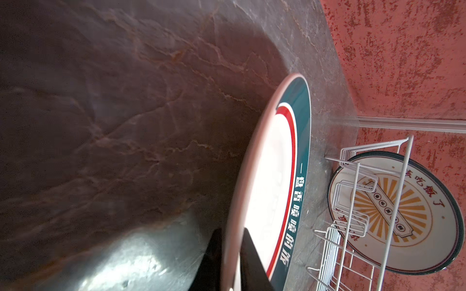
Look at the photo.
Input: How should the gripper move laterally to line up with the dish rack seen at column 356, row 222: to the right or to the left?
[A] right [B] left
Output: A
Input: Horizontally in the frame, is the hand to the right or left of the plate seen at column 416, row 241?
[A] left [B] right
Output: A
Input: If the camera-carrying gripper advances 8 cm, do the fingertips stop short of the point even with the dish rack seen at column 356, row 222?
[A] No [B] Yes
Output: B
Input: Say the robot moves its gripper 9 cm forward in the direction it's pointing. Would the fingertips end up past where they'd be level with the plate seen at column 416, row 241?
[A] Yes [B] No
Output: B
